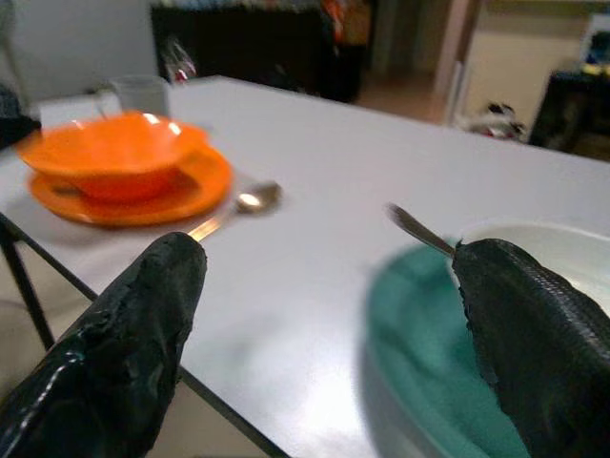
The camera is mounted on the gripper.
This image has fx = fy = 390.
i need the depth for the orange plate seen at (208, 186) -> 445 mm
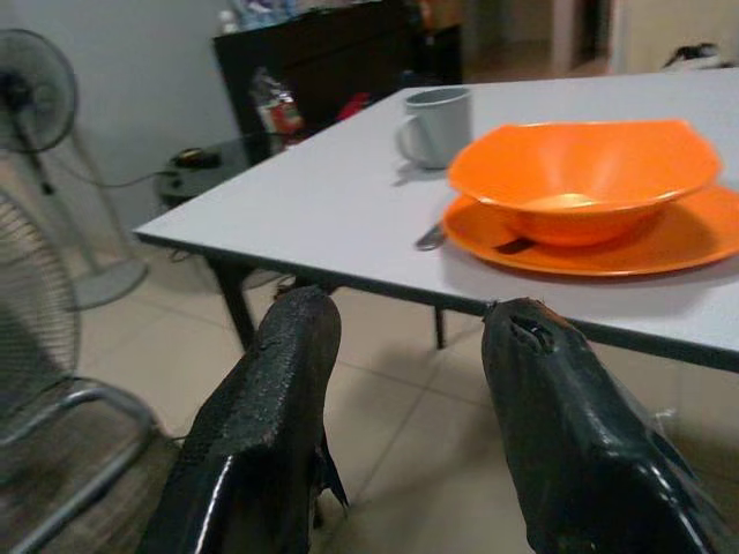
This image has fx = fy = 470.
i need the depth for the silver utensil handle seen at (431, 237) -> 433 mm
